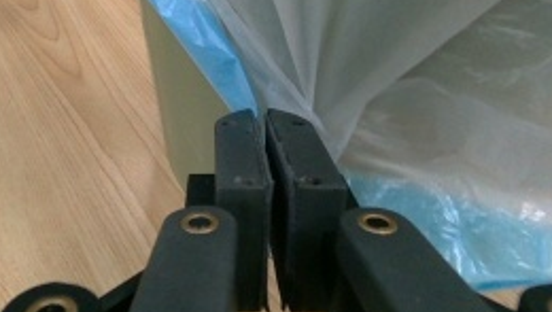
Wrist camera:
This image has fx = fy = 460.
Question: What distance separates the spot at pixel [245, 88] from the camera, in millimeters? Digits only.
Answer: 118

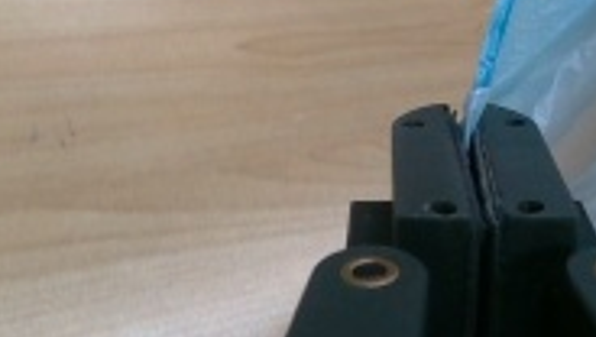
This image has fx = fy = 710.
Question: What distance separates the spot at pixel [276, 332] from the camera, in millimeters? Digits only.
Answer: 223

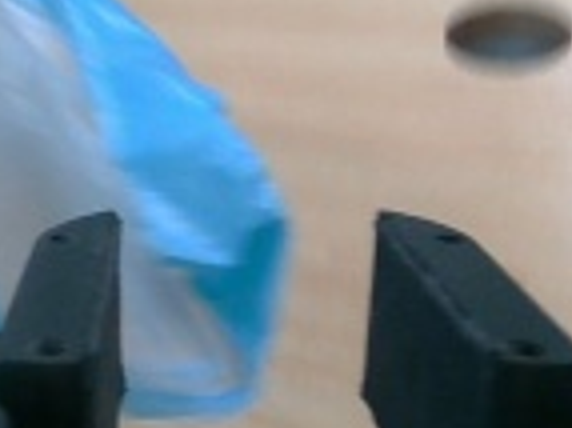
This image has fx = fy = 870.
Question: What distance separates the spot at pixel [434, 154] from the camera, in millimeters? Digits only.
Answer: 325

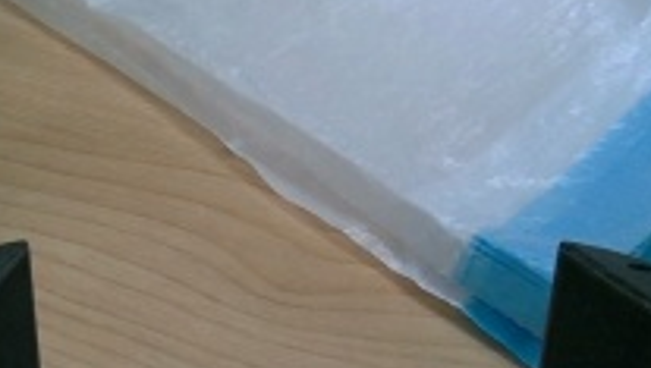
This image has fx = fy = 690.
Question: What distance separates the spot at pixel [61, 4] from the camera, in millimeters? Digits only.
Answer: 302

